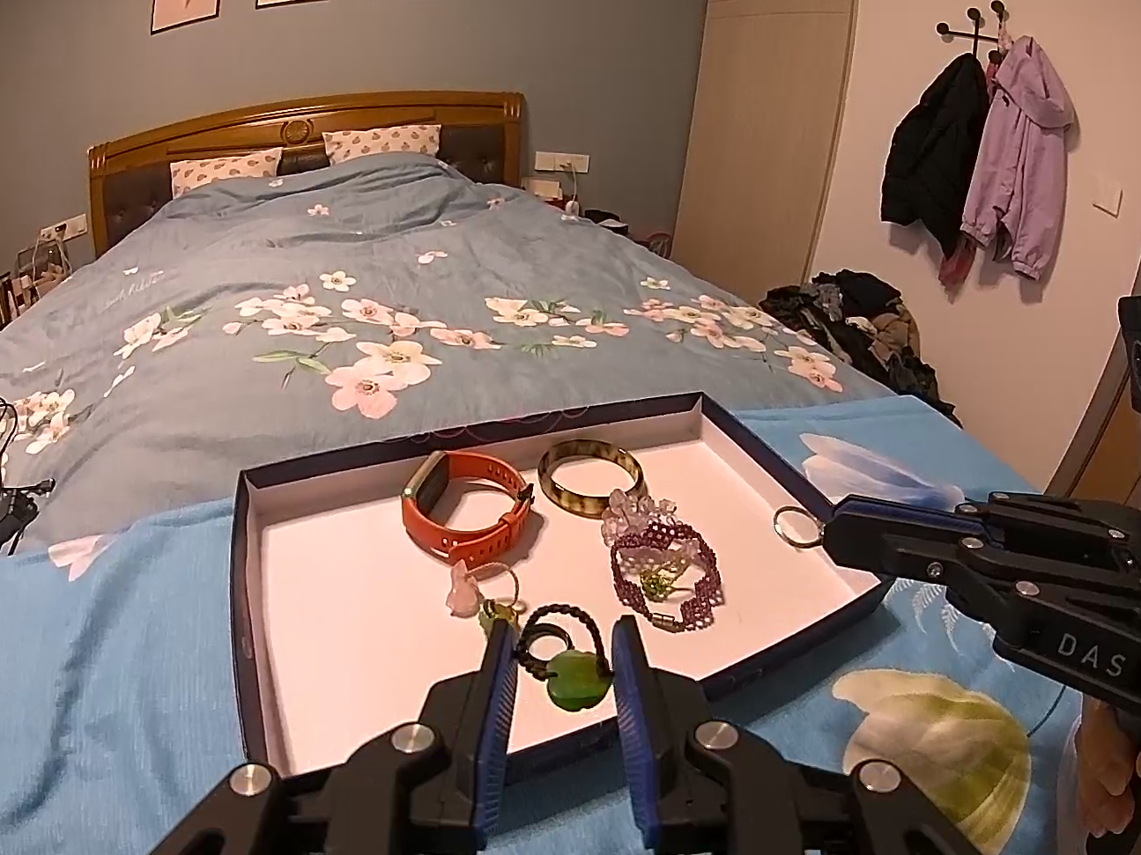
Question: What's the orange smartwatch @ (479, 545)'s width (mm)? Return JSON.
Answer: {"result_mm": 61}

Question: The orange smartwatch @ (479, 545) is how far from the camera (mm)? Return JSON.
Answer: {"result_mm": 250}

